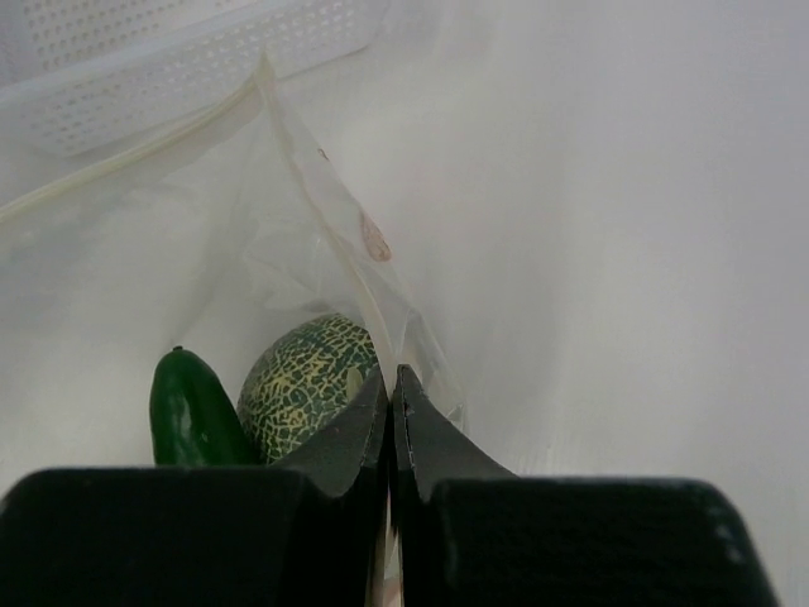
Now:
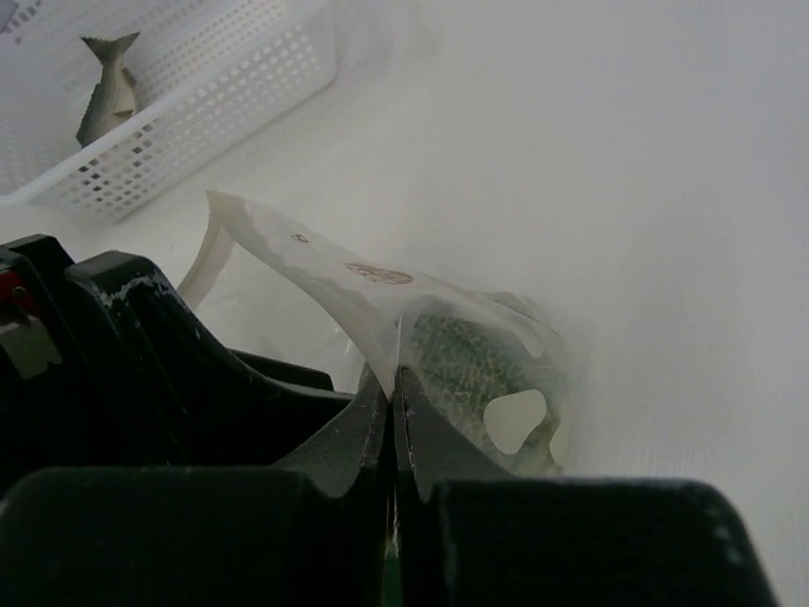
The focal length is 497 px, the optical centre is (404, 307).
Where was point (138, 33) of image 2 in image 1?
out of view
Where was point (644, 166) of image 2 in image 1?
[683, 220]
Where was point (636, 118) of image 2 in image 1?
[680, 168]
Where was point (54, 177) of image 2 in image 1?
[20, 97]
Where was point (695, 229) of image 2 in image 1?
[724, 293]
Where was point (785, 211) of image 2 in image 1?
[801, 290]
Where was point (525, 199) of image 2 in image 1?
[568, 230]
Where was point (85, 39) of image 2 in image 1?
out of view
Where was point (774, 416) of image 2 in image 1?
[776, 483]
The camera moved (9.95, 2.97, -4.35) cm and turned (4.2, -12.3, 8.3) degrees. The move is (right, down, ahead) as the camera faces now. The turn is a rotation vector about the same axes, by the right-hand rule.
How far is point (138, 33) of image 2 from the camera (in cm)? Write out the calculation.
Match in image 1: out of view, so can't triangulate
Estimated depth: about 53.9 cm
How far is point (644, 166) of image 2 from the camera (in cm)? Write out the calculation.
Match in image 1: (683, 220)
Lens distortion: small
Without the rotation = (683, 220) rotated by (-4.2, 12.3, -8.3) degrees = (823, 193)
Parallax in x = 823 - 644 = 179 px
Pixels from centre = 823 - 404 = 419 px
Depth = (focal length * move right - pixels from centre * move ahead) / parallax = (497 * 9.95 - 419 * (-4.35)) / 179 = (4945.15 - (-1822.65)) / 179 = 6767.8 / 179 = 37.8 cm
